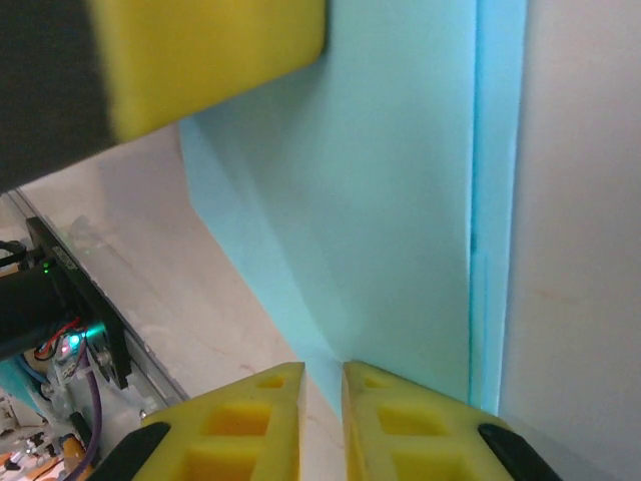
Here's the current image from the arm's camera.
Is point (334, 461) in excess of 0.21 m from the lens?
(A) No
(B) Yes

A

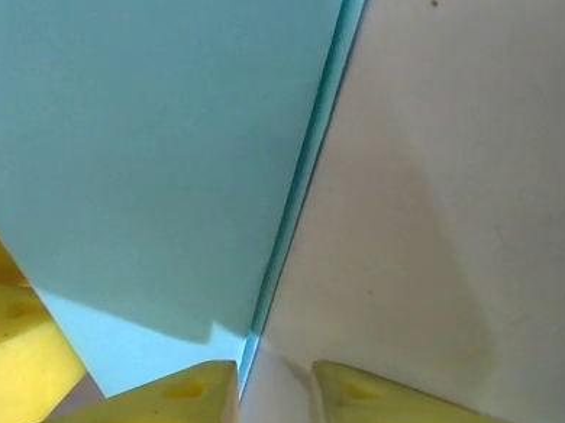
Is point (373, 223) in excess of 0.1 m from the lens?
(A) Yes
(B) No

B

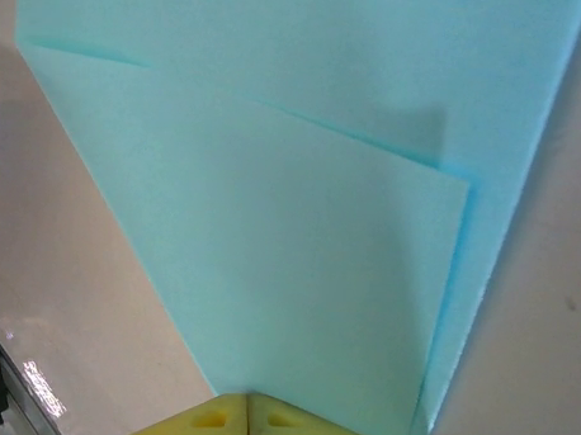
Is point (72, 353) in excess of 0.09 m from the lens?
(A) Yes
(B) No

A

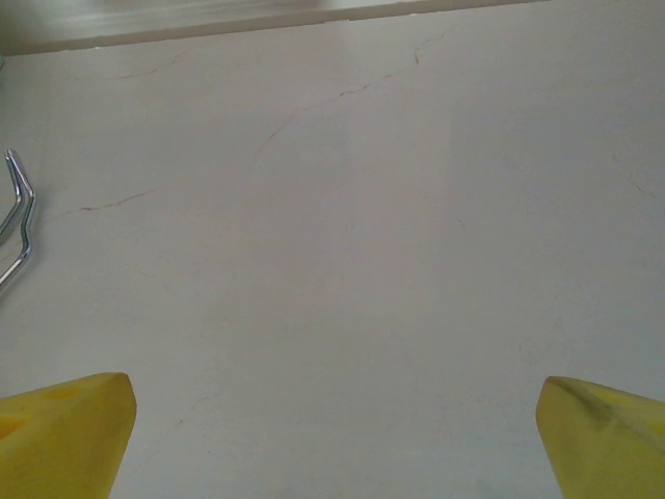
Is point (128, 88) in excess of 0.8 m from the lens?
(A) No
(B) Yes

A

